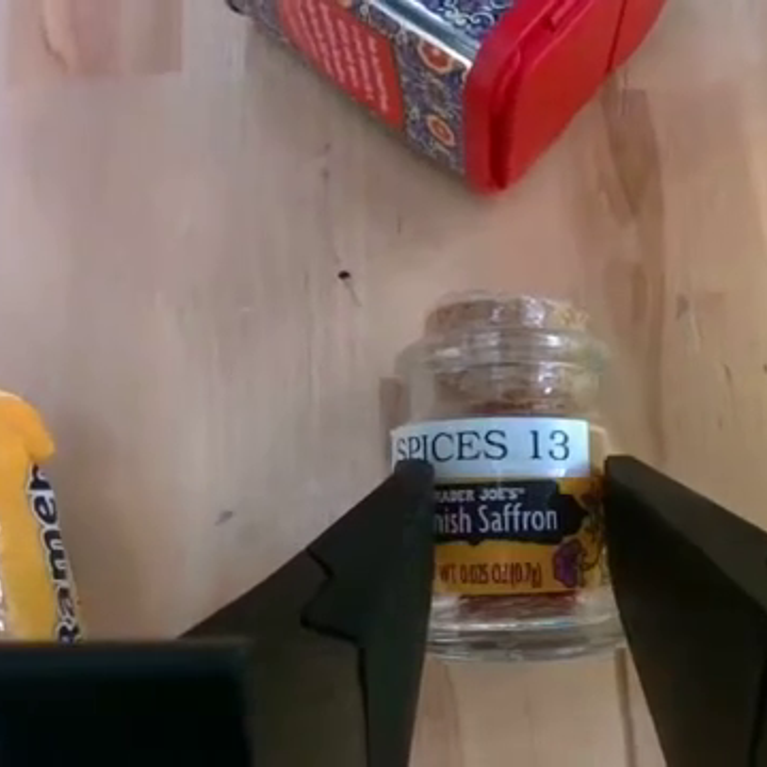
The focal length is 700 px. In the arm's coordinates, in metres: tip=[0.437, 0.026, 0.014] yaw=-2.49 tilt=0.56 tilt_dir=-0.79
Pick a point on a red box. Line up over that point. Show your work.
Red box: pixel (478, 73)
Going straight down, the gripper lands at: (531, 496)
Gap right in the picture ≈ -0.008 m
Gap up in the picture ≈ 0.065 m
Picture right, in the arm's axes = (cos(yaw), sin(yaw)) = (cos(-2.49), sin(-2.49)) = (-0.795, -0.606)
Picture up, in the arm's axes = (-sin(yaw), cos(yaw)) = (0.606, -0.795)
Move = gap right × picture right + gap up × picture up = -0.008 × (-0.795, -0.606) + 0.065 × (0.606, -0.795) = (0.046, -0.047) m
Target = tip + move = (0.437, 0.026) + (0.046, -0.047) = (0.483, -0.021) m
Distance to move = √(0.046² + (-0.047)²) = 0.066 m
Lined up before the move (within 0.02 m)? 0.066 ≥ 0.02, so no
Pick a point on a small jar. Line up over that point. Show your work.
Small jar: pixel (501, 369)
Going straight down, the gripper lands at: (531, 496)
Gap right in the picture ≈ -0.005 m
Gap up in the picture ≈ 0.019 m
Picture right, in the arm's axes = (cos(yaw), sin(yaw)) = (cos(-2.49), sin(-2.49)) = (-0.795, -0.606)
Picture up, in the arm's axes = (-sin(yaw), cos(yaw)) = (0.606, -0.795)
Move = gap right × picture right + gap up × picture up = -0.005 × (-0.795, -0.606) + 0.019 × (0.606, -0.795) = (0.015, -0.012) m
Target = tip + move = (0.437, 0.026) + (0.015, -0.012) = (0.452, 0.014) m
Distance to move = √(0.015² + (-0.012)²) = 0.019 m
Lined up before the move (within 0.02 m)? 0.019 < 0.02, so yes
